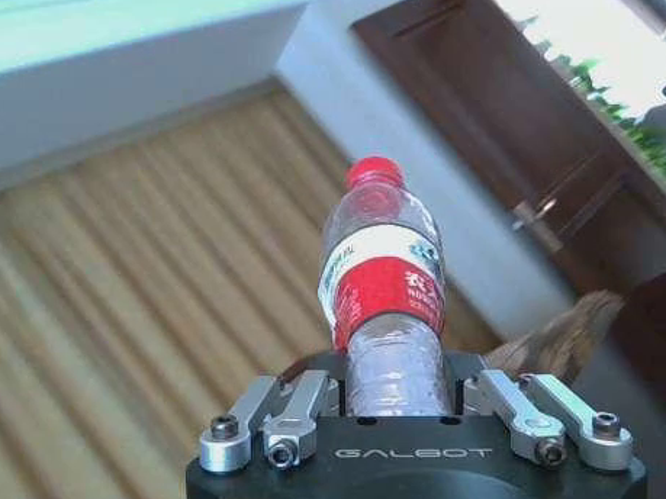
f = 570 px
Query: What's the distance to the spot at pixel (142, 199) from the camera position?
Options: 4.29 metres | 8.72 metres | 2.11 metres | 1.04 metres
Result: 2.11 metres
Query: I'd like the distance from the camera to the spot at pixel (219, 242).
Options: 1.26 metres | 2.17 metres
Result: 2.17 metres
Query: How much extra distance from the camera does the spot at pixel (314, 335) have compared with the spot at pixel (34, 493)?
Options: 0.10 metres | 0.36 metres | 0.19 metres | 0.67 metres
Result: 0.67 metres
